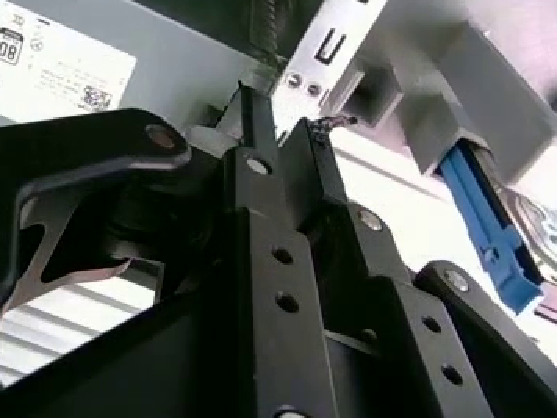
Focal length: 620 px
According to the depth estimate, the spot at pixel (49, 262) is 98 mm from the camera.
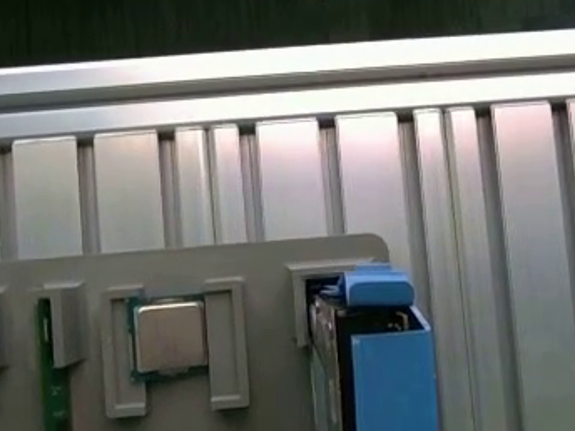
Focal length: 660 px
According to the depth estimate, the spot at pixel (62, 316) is 291 mm from the camera.
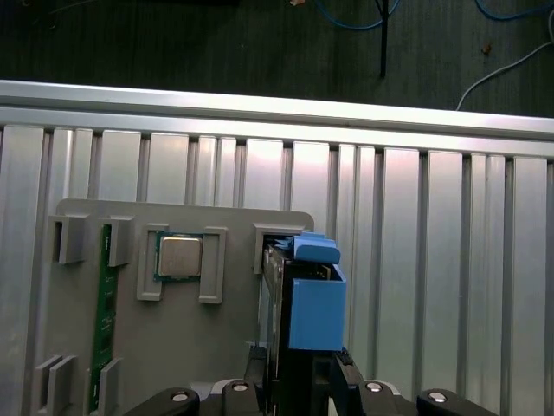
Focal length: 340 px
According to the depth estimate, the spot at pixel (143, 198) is 277 mm from the camera.
